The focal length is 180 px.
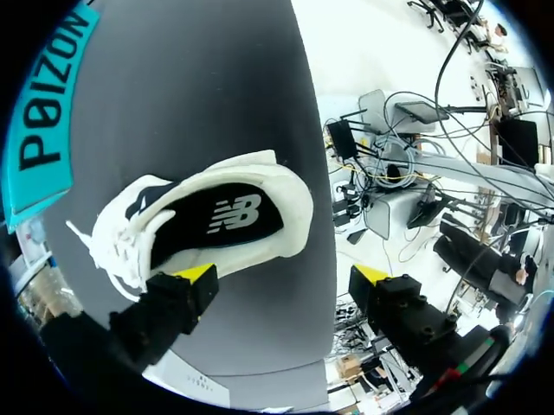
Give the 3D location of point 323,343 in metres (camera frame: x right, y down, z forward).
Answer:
(0.100, 0.330, 0.327)

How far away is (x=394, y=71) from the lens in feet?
2.882

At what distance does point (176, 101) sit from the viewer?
0.541ft

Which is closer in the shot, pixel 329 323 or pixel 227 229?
pixel 227 229

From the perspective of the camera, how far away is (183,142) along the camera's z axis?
18.1cm

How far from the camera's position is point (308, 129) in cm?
20.3

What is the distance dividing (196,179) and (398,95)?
3.102 feet

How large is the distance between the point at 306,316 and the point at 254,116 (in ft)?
1.073

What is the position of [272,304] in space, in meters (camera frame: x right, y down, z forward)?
(-0.014, 0.163, 0.262)

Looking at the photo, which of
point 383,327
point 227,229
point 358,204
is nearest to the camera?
point 383,327

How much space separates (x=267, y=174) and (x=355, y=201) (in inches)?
35.78

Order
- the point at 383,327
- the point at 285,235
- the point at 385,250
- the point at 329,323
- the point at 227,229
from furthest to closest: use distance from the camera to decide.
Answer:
the point at 385,250
the point at 329,323
the point at 227,229
the point at 285,235
the point at 383,327

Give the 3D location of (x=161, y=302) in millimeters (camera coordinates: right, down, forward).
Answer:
(-49, 40, 54)

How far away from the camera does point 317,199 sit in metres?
0.228

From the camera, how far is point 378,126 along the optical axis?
73.3 centimetres

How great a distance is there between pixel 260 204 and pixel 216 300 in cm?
18.8

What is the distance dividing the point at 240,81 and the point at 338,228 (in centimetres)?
93.9

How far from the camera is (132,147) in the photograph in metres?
0.167

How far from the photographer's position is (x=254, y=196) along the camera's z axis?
16.4 centimetres

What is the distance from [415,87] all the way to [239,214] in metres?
1.662

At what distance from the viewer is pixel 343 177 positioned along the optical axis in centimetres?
91.7

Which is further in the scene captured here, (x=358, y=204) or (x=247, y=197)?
(x=358, y=204)

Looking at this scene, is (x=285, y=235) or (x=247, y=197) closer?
(x=285, y=235)
